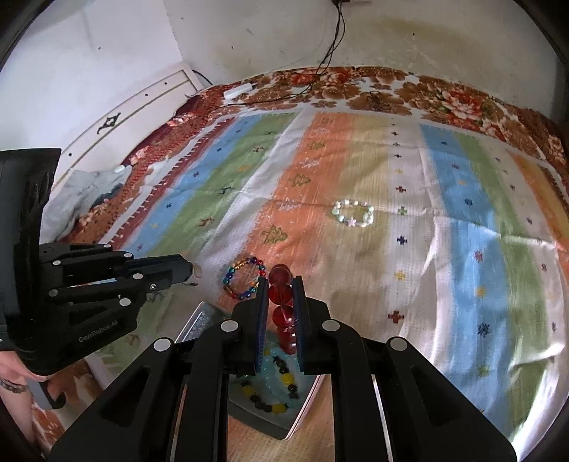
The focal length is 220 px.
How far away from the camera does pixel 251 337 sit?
0.241 feet

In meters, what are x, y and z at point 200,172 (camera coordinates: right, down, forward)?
(-0.209, -0.153, 0.509)

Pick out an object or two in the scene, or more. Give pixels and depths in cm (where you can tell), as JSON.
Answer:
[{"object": "open metal tin", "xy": [198, 321], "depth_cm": 20.8}, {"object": "red bead bracelet", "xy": [282, 313]}, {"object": "pale bead bracelet", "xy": [354, 213]}, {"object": "multicoloured bead bracelet", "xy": [245, 281]}]

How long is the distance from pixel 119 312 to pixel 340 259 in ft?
0.856

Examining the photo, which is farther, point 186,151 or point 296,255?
point 186,151

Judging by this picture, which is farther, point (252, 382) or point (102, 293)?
point (252, 382)

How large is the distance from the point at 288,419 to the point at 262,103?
92.2cm

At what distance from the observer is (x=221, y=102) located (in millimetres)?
856

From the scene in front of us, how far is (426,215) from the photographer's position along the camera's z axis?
29.4 cm

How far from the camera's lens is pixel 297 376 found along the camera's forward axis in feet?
0.654

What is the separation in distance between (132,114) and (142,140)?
0.175 metres

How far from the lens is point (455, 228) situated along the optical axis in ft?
0.871

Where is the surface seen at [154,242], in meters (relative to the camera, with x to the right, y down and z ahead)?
(-0.254, 0.020, 0.378)

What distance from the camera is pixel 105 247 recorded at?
0.133m

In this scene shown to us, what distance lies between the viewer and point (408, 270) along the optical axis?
0.253 meters

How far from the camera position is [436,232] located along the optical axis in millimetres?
272

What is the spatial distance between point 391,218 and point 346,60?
0.848 metres

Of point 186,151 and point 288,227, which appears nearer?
point 288,227
